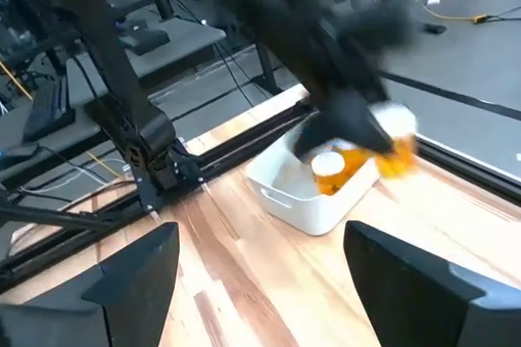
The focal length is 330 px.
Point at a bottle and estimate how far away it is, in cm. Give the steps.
Position in the image: (331, 177)
Edges: (314, 177), (343, 168)
Size in pixels = sqrt((343 - 314)^2 + (177 - 168)^2) = 30 px
Actual size: about 4.2 cm
Distance = focal length * actual size / size in pixels = 330 * 4.2 / 30 = 46.2 cm
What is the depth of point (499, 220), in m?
0.397
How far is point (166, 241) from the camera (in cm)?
9.0
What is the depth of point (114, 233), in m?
0.613
